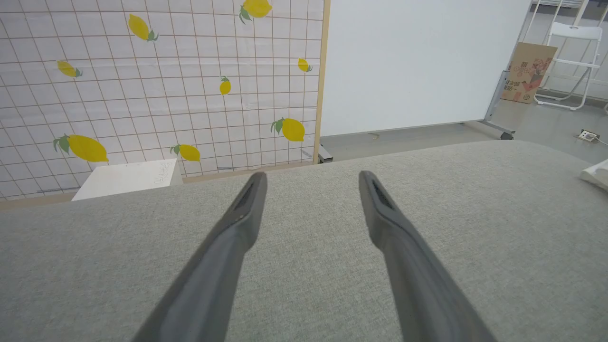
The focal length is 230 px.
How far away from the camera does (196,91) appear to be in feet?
2.146

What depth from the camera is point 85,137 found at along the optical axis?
24.34 inches

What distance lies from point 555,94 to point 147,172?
3.325 m

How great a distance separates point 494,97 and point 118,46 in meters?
1.694

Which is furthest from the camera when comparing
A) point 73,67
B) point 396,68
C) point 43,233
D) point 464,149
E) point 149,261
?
point 396,68

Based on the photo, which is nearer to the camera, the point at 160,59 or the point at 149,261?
the point at 149,261

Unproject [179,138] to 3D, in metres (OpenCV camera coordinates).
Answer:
(-0.372, -0.073, 0.704)

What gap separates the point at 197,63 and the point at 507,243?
2.330 ft

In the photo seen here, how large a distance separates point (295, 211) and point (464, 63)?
132.6 centimetres

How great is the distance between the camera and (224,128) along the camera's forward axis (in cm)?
73.3

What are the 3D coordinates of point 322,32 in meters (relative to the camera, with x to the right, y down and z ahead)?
(0.060, -0.386, 0.684)

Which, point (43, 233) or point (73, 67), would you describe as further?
point (73, 67)

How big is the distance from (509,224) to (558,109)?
8.901 ft

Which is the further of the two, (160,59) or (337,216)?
(160,59)

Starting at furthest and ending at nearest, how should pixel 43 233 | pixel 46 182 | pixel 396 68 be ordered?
pixel 396 68 > pixel 46 182 > pixel 43 233

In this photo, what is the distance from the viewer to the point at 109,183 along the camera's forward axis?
612 mm

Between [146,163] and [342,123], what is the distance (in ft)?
2.560

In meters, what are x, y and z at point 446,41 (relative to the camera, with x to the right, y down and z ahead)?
(0.650, -0.551, 1.033)

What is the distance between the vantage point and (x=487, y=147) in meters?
0.402

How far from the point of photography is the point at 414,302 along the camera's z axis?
7.0cm

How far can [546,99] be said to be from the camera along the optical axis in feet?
7.091

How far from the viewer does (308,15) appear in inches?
25.62

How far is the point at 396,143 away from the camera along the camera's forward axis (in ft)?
4.095
